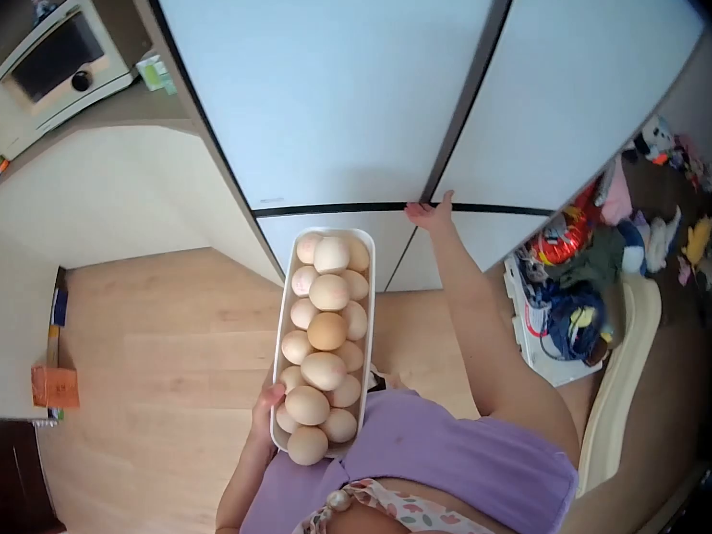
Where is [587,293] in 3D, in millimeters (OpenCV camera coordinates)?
(950, 89, 929)

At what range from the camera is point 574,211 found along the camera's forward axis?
793 mm

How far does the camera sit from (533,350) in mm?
985

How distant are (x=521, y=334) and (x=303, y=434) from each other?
1.071m

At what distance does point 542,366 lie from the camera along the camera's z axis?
37.59 inches

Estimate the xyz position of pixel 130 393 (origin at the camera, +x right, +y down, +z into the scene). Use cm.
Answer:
(-119.6, 66.0, 112.6)

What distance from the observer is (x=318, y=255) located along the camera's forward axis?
334mm

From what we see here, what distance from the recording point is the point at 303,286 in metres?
0.343

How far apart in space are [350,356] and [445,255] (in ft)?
0.907

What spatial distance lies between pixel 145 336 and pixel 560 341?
1.970 metres

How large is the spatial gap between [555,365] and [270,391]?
114.0 centimetres

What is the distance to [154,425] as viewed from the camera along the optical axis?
3.611ft

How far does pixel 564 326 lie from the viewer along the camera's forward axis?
3.114 ft

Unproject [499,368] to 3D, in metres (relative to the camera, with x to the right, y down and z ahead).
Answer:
(0.155, 0.106, 0.276)

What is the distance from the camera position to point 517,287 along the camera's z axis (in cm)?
105.3

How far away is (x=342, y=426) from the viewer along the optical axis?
0.292 metres

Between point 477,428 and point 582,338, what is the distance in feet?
3.733
